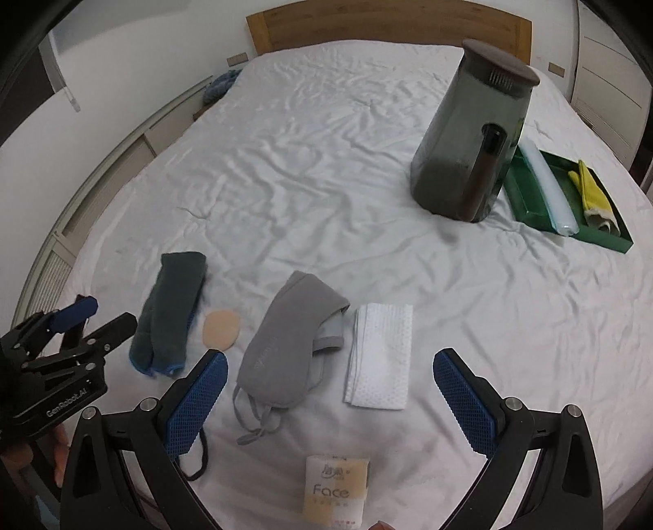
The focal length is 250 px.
Seen from the camera, of the folded white cloth and the green tray the further one is the green tray.
Measured across, the folded white cloth comes to fifty-four millimetres.
The estimated distance from the folded white cloth at [381, 354] to the green tray at [526, 195] is three hundred twenty-nine millimetres.
